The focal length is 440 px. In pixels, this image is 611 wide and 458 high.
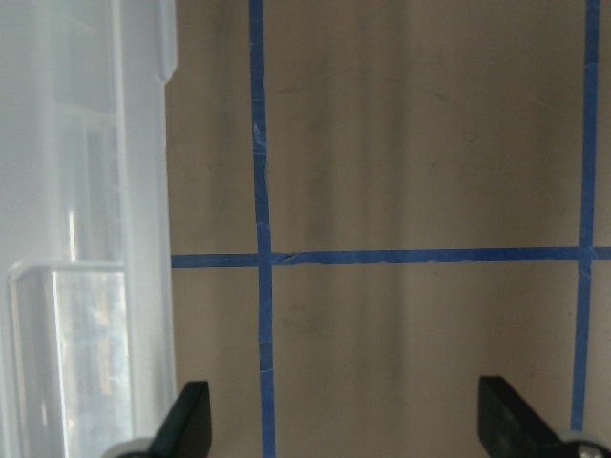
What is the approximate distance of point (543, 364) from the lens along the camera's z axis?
1.105 ft

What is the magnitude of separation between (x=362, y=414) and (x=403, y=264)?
119 millimetres

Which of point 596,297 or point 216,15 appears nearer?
point 216,15

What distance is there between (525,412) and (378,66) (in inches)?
9.99

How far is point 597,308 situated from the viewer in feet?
1.09

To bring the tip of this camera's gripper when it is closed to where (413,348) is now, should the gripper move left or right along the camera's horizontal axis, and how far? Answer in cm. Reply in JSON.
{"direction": "right", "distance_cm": 6.8}

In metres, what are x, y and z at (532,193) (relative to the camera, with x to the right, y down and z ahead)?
(0.164, -0.026, 0.324)

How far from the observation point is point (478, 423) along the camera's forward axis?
0.478 ft

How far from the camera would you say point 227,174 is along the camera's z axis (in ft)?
1.04

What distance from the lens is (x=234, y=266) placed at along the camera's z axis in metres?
0.32

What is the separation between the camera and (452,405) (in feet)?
1.11

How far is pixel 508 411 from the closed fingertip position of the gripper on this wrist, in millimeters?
58

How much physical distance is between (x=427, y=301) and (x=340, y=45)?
0.639 ft

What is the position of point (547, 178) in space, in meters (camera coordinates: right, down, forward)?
(0.175, -0.037, 0.323)

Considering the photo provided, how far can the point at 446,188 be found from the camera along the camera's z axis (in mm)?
322

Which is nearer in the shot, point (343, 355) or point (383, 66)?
point (383, 66)

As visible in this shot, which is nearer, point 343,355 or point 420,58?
point 420,58

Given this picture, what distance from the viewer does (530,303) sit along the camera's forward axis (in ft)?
1.09

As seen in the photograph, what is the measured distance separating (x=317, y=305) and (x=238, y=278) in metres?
0.06

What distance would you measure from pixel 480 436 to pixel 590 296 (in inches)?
9.68

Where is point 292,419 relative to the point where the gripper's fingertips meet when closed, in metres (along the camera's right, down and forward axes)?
(-0.023, 0.087, 0.177)

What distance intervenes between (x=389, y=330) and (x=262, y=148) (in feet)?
0.54

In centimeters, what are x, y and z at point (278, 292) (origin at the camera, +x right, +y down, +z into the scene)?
(-2.1, 4.7, 32.7)

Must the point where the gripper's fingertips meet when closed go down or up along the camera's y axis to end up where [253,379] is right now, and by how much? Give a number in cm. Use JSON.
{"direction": "down", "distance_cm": 5.5}

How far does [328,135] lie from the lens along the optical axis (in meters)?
0.32
